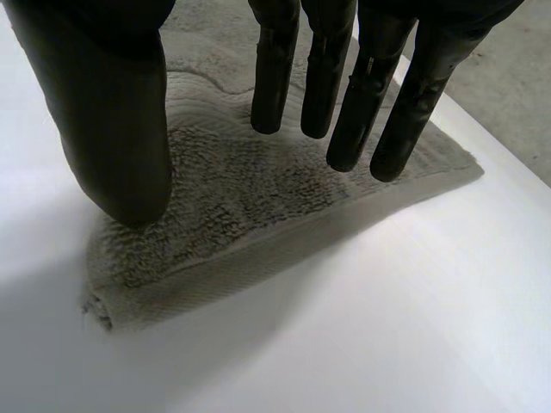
Comparing the spot at (243, 372) with the spot at (483, 237), the object at greater depth is the spot at (483, 237).
The image puts the spot at (508, 218) at a depth of 0.33 metres.
Of the spot at (402, 217) and the spot at (454, 349), the one with the larger depth is the spot at (402, 217).
The depth at the spot at (482, 138) is 0.54 metres.
The camera sees the spot at (541, 327) at a depth of 0.23 metres.
The spot at (402, 217) and the spot at (483, 237) sit about 0.10 metres from each other.
The Euclidean distance from the spot at (482, 138) to the spot at (243, 372) measures 0.57 metres.
